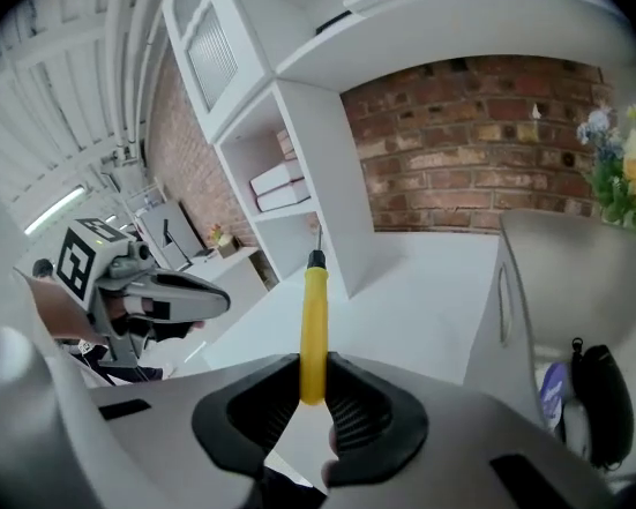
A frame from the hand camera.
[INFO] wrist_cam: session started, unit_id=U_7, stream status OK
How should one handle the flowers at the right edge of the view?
Gently, without crushing the petals
Distance, the screwdriver at (314, 330) to the surface at (231, 314)?
120.0 centimetres.
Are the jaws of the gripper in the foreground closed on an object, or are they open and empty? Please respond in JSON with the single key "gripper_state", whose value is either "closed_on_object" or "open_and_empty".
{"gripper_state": "closed_on_object"}
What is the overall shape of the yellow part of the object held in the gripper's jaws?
Long, slender and roughly cylindrical
Is the surface at (274, 143) farther from the camera than the surface at (224, 174)? True or false?
False.
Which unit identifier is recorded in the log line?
U_7
Who is nearer to the camera, the surface at (320, 195) or the screwdriver at (314, 330)?
The screwdriver at (314, 330).
Which is more close to camera, the surface at (231, 314) or the surface at (372, 267)?
The surface at (372, 267).
